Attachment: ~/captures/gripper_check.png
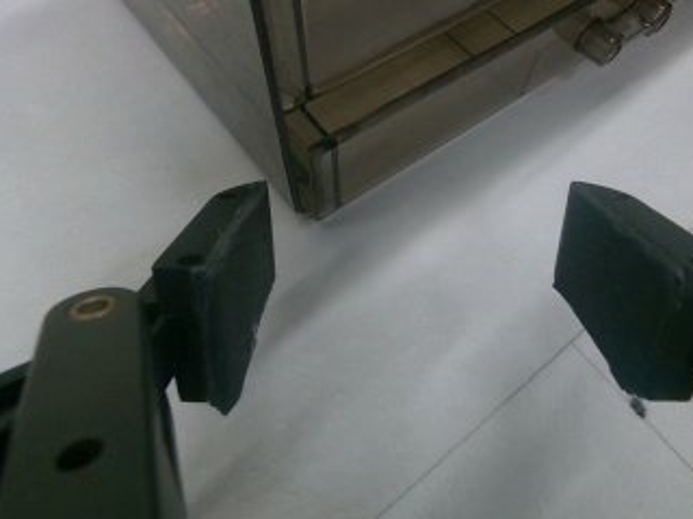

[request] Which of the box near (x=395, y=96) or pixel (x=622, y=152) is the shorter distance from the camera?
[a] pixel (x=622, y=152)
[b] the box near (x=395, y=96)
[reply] b
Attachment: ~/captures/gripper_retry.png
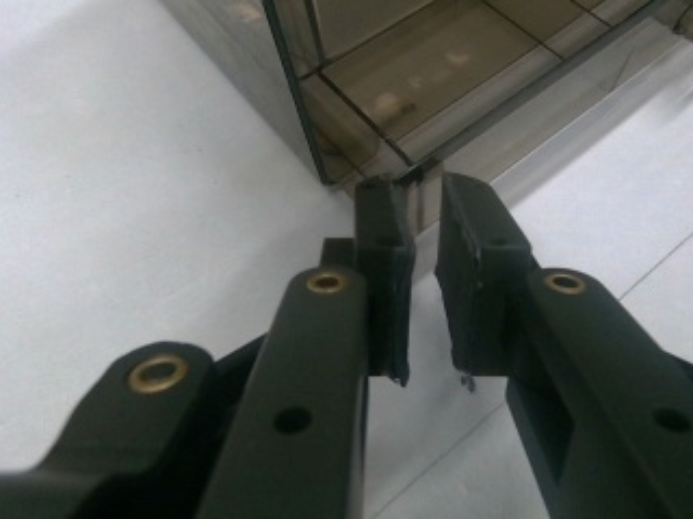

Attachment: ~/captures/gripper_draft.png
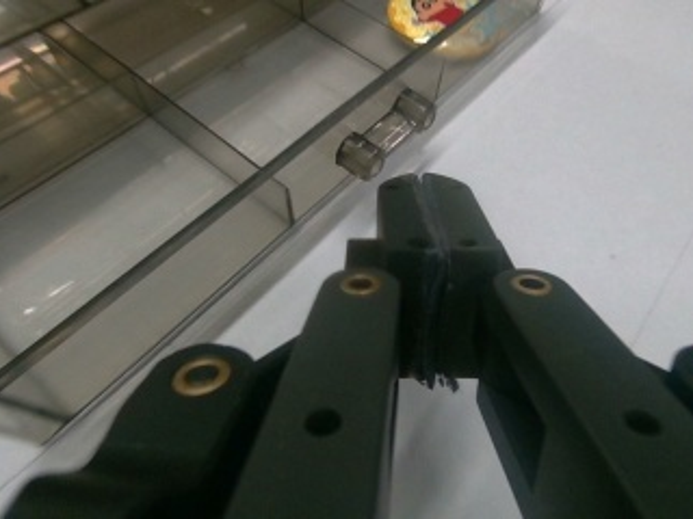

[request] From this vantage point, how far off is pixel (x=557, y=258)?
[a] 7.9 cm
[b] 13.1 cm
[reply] b
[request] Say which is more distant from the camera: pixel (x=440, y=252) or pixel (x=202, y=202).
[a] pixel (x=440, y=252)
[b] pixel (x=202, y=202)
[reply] b
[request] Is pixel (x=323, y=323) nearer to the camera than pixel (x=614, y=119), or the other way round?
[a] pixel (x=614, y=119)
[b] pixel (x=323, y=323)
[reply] b
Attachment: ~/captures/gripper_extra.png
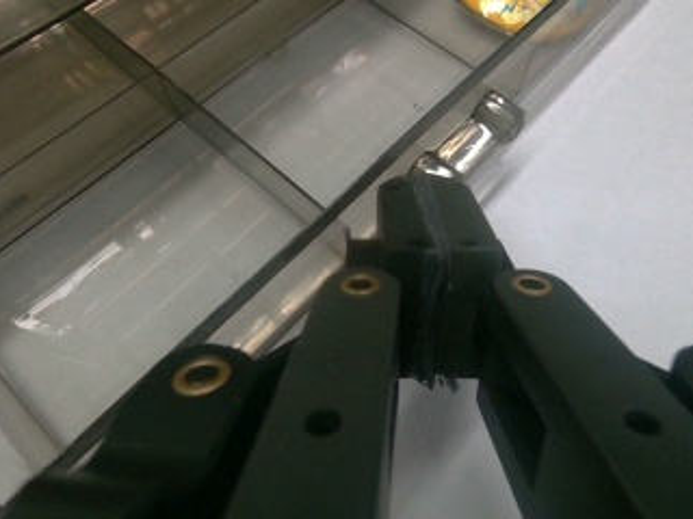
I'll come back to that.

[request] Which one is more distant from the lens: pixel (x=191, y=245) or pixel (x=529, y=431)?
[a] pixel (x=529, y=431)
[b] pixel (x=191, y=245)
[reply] b
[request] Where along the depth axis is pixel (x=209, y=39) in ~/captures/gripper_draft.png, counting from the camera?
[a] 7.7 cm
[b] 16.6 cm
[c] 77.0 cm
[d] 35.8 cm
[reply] b
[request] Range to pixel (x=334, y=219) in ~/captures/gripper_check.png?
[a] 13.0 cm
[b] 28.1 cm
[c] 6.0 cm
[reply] a
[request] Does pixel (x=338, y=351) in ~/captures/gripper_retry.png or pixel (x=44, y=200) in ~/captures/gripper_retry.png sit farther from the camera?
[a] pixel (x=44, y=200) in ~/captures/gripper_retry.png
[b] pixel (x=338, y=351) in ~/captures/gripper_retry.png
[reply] a
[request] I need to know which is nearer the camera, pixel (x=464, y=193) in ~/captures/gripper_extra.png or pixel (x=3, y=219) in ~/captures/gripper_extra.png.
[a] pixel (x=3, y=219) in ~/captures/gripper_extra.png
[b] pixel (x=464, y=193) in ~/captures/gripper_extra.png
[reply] b
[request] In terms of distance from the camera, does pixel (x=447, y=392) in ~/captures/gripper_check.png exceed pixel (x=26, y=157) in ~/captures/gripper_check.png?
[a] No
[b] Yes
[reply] a
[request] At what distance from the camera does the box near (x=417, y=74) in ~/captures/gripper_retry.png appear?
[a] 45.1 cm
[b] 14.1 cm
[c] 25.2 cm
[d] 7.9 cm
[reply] b
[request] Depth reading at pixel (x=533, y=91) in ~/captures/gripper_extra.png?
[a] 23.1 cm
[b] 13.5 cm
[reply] b
